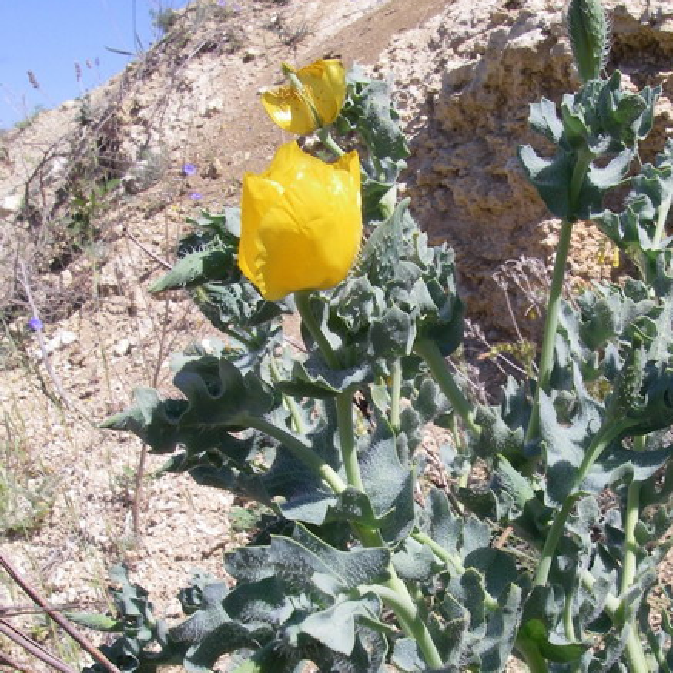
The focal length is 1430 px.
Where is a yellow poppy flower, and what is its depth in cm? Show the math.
Pixel: (301, 222)
Edges: (271, 299), (322, 162)
Span in pixels = √((322 − 271)² + (299 − 162)²) = 146 px
Physical span ≈ 6.0 cm
Depth = focal length × physical span ÷ span in pixels = 1430 × 6.0 ÷ 146 = 58.8 cm
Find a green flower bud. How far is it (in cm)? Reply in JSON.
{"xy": [587, 31], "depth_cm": 70.8}
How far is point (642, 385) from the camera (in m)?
0.66
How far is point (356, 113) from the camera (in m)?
0.77
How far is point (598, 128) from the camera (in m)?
0.70
